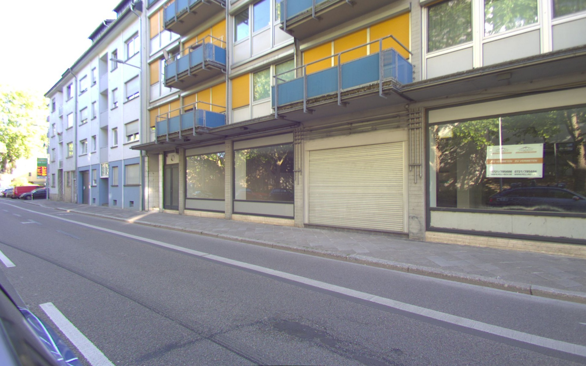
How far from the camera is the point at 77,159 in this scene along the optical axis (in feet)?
94.3

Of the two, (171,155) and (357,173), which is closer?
(357,173)

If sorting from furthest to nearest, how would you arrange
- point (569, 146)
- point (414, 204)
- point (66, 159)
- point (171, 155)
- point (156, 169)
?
point (66, 159)
point (156, 169)
point (171, 155)
point (569, 146)
point (414, 204)

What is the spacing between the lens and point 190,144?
50.0 feet

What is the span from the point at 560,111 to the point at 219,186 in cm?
1476

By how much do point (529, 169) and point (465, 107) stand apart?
188 cm

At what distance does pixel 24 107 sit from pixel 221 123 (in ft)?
304

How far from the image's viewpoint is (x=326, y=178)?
9.91 meters

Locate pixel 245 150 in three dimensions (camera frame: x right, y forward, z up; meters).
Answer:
(-1.85, 13.07, 1.30)

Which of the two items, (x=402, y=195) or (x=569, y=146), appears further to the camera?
(x=569, y=146)

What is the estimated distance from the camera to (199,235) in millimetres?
10394

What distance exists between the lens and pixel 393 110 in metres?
8.33

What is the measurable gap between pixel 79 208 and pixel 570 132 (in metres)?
28.9

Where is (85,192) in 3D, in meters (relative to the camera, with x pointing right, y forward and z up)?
(-18.51, 27.84, -0.92)

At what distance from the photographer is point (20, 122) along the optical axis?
71.2 metres

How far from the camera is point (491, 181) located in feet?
59.9

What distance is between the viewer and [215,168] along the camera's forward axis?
17215mm

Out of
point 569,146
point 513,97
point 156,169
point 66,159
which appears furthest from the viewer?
point 66,159

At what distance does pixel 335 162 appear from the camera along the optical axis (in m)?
9.67

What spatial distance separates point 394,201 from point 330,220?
7.20 feet

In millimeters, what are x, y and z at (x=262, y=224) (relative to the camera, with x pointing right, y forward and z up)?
(-992, 11523, -1585)

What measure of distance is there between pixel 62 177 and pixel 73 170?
6.16 meters
